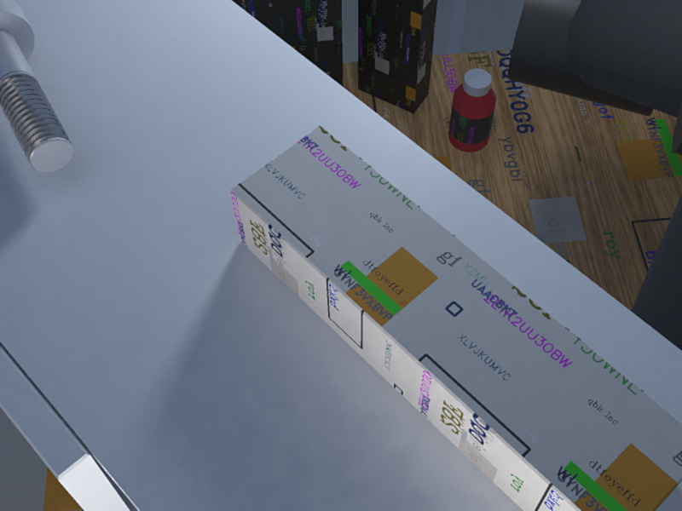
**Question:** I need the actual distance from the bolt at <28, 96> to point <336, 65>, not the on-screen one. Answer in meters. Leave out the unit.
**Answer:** 0.668

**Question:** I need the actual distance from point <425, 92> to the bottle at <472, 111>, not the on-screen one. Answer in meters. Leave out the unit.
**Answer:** 0.111

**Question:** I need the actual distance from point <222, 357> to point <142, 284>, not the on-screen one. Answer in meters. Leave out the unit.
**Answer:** 0.049

